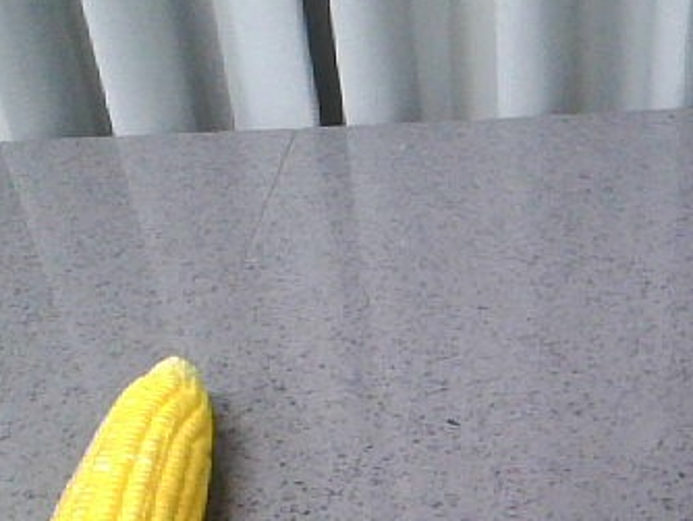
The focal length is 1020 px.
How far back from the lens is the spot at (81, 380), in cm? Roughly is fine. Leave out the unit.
50
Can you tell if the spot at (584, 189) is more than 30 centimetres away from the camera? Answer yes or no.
yes
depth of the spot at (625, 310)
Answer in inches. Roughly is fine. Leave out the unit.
20
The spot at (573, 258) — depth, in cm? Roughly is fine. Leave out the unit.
55
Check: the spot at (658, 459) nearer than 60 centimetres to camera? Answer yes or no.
yes
